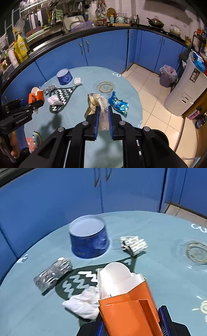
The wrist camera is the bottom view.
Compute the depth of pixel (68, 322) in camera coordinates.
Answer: ~23.5 centimeters
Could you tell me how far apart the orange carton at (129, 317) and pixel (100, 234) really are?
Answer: ~22.2 centimeters
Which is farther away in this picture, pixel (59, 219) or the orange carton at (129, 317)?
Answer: pixel (59, 219)
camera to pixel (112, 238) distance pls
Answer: ~35.7 centimeters
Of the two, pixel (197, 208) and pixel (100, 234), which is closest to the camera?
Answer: pixel (100, 234)
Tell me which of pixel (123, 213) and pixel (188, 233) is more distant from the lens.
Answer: pixel (123, 213)
